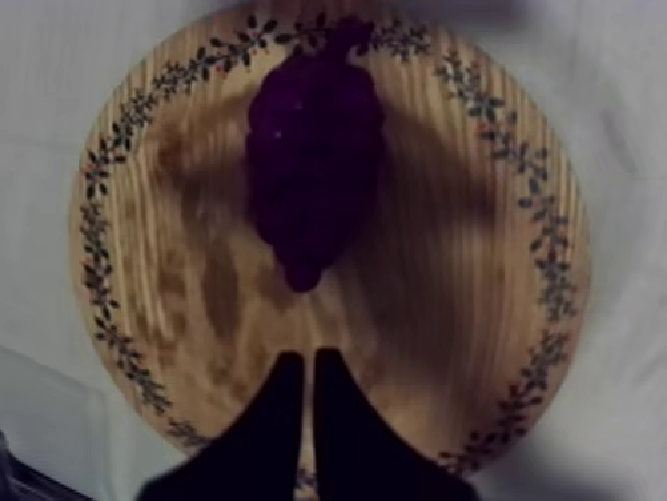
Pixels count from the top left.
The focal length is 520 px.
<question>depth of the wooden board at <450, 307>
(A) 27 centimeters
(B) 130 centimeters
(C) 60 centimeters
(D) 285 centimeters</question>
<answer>A</answer>
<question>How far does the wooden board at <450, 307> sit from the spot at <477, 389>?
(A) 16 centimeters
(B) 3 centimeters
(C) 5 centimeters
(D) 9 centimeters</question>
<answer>C</answer>
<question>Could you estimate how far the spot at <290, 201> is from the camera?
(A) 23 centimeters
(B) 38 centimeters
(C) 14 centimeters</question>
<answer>A</answer>
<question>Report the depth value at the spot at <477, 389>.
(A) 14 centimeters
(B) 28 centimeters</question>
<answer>B</answer>
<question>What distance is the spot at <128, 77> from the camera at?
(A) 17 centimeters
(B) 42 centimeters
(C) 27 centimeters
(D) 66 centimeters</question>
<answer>C</answer>
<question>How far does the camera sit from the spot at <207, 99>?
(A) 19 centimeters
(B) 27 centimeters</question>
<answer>B</answer>
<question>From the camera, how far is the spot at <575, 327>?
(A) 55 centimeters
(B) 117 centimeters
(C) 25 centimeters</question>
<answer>C</answer>
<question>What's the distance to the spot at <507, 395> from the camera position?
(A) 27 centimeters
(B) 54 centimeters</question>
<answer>A</answer>
